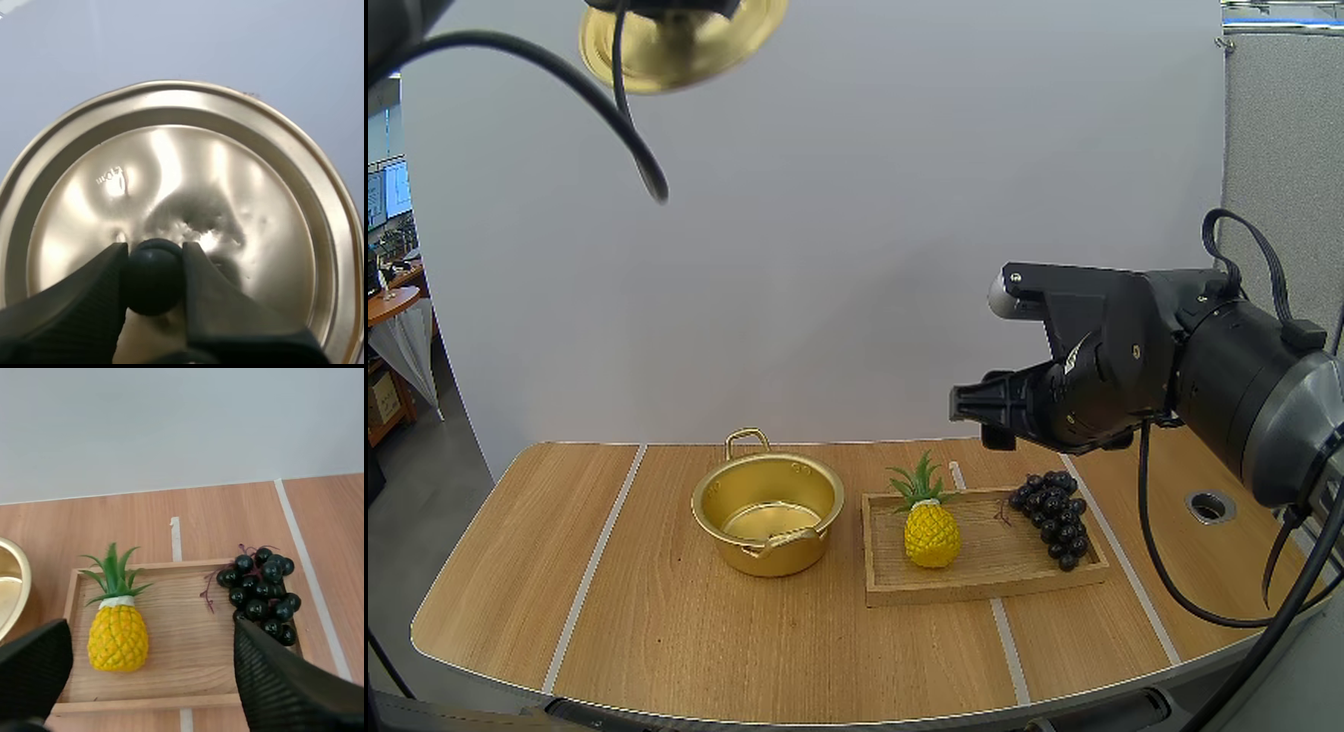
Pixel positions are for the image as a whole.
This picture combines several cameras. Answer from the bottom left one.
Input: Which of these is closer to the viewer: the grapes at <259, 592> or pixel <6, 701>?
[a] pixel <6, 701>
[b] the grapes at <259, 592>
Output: [a] pixel <6, 701>
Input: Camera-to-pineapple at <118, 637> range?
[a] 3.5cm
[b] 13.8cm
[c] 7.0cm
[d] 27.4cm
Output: [d] 27.4cm
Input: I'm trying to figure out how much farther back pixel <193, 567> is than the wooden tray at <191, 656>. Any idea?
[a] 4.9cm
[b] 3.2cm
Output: [a] 4.9cm
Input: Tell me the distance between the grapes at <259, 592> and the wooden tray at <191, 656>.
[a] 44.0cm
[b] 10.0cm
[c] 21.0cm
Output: [b] 10.0cm
